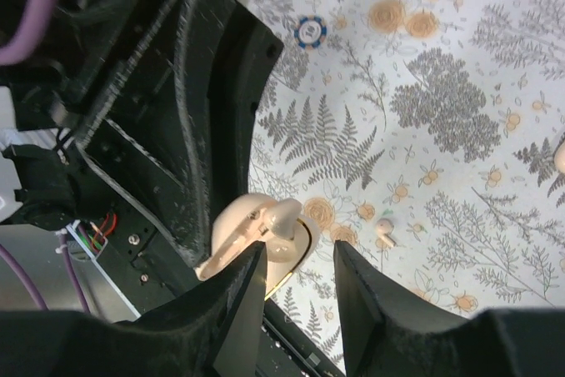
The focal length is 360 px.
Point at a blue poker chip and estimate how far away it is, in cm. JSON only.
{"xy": [312, 27], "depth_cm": 42.9}
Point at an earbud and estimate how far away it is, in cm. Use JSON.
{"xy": [282, 214], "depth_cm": 15.9}
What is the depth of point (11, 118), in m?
0.238
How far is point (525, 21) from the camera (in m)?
0.362
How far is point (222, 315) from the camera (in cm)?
7.8
